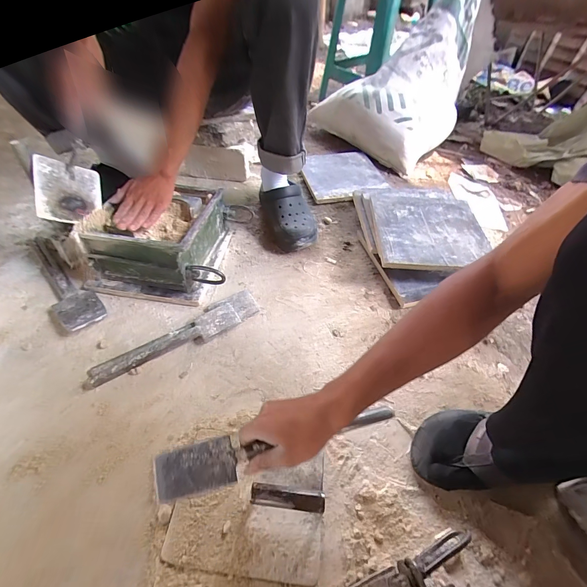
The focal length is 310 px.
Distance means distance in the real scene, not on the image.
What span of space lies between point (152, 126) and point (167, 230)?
1.265 feet

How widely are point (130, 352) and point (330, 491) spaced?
1.359 ft

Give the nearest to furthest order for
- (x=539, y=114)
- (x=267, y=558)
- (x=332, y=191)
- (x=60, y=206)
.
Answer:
(x=267, y=558) < (x=60, y=206) < (x=332, y=191) < (x=539, y=114)

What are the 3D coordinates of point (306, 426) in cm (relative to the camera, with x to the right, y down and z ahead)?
(1.4, 14.8, 34.2)

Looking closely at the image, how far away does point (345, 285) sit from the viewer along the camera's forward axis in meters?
0.703

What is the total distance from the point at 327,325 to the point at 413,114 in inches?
31.99

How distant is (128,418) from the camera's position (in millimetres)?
505

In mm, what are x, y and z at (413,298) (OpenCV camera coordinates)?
(257, 11, 657)

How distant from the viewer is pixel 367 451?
19.44 inches

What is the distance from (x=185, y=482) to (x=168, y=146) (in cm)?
91.9

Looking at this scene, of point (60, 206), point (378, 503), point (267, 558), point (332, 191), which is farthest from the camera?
point (332, 191)

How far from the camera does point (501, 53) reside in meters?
2.057

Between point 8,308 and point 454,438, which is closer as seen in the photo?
point 454,438

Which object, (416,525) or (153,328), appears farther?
(153,328)

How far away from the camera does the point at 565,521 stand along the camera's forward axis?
0.446 m

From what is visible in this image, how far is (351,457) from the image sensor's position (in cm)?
48.6

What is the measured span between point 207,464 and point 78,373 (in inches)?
13.19

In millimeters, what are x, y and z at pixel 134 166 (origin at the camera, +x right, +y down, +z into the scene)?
(-497, -394, 958)

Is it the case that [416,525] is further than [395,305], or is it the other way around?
[395,305]

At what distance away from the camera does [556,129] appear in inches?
44.65

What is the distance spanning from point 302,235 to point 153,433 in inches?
19.43

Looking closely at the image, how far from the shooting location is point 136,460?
1.541 feet

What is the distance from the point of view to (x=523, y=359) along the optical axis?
0.617 m
